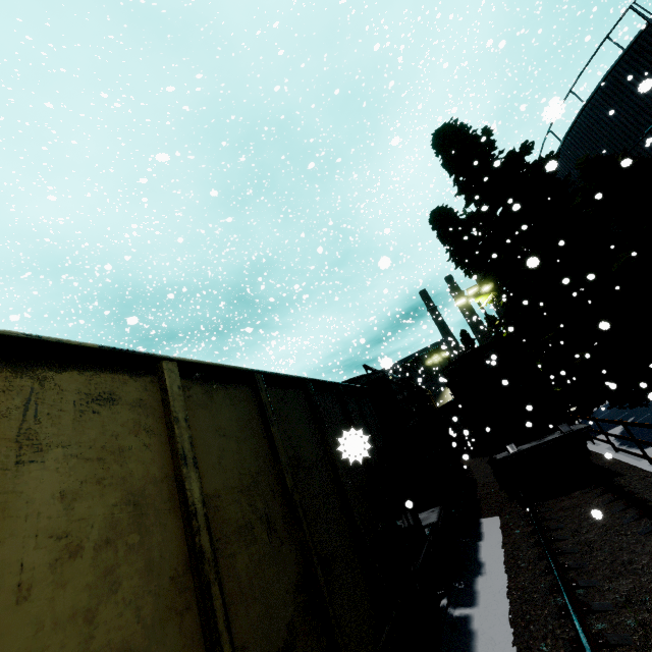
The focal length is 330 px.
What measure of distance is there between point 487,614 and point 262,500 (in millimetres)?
5666

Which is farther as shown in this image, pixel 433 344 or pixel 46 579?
pixel 433 344

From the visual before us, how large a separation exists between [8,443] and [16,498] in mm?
259

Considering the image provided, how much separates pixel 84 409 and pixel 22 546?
696 mm

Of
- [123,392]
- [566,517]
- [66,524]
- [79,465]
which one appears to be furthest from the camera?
[566,517]

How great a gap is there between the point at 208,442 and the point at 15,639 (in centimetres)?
139

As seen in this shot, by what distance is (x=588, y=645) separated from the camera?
388cm

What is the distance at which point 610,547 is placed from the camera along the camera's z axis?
6102 mm

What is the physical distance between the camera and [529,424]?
791 centimetres

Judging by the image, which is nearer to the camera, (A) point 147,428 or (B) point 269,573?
(A) point 147,428

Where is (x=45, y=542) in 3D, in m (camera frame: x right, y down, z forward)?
(-1.29, 1.00, 1.50)

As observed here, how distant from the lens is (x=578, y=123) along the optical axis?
15641 millimetres

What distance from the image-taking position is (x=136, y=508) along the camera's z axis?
1905mm

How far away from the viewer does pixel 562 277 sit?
1416 cm

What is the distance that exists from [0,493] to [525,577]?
8.33 meters

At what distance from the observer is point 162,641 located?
1.70 metres

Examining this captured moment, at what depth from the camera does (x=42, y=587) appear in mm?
1422

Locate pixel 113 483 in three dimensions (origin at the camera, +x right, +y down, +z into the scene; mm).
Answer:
(-1218, 902, 1869)

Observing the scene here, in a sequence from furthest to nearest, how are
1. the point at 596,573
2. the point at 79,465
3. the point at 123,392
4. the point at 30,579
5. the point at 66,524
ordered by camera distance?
the point at 596,573, the point at 123,392, the point at 79,465, the point at 66,524, the point at 30,579

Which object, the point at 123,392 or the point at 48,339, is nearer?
the point at 48,339

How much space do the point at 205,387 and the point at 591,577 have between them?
23.4 ft

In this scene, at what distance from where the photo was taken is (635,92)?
13180 millimetres

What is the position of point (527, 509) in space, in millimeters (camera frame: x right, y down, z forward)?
(5555, 5077, 9000)
